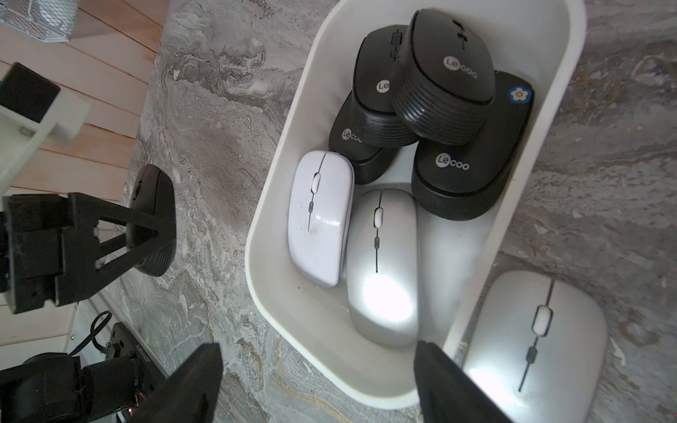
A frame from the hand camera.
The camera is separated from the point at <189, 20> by 45 centimetres.
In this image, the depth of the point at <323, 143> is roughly 24 centimetres.
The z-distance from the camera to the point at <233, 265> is 32 centimetres.
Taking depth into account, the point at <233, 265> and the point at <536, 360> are 29 centimetres apart.
